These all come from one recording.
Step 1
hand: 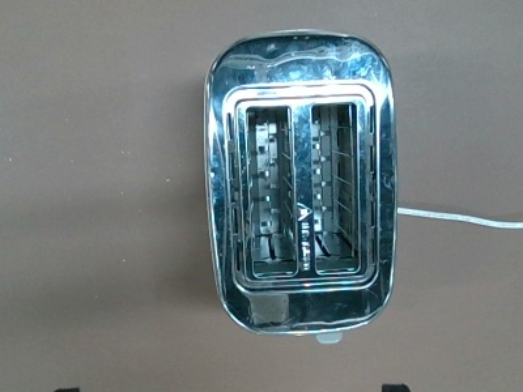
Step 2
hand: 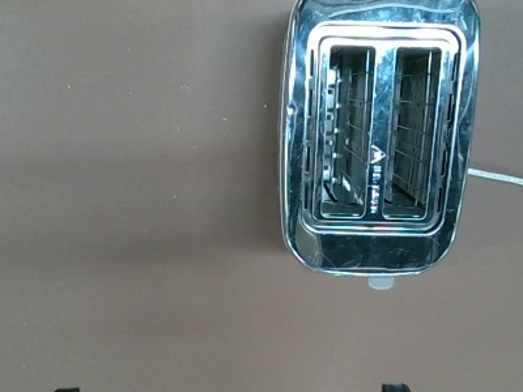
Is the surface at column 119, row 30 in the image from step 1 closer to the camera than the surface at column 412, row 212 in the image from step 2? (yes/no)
no
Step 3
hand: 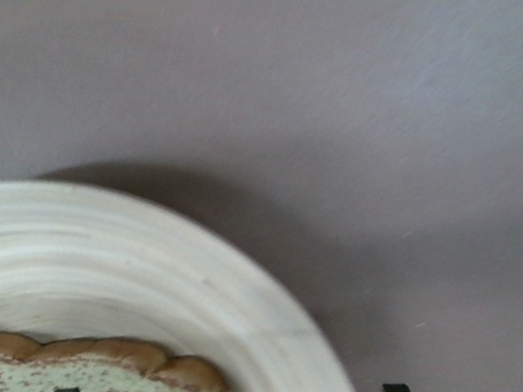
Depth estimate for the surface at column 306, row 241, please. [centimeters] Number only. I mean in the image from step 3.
24.8
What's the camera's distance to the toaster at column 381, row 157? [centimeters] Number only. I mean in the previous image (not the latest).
41.2
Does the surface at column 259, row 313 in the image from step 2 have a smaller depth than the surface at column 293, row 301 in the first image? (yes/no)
no
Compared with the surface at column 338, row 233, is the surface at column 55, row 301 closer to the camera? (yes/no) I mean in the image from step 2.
no
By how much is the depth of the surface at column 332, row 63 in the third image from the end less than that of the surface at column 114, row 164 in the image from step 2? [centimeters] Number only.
20.8
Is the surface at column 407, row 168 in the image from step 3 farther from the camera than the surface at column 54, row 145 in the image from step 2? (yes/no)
no
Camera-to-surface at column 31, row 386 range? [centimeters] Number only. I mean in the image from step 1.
61.7
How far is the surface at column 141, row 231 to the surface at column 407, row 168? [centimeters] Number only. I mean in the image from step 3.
12.5
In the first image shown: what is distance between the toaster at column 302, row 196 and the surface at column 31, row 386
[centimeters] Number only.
44.7
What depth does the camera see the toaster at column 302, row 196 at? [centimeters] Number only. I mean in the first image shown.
41.0
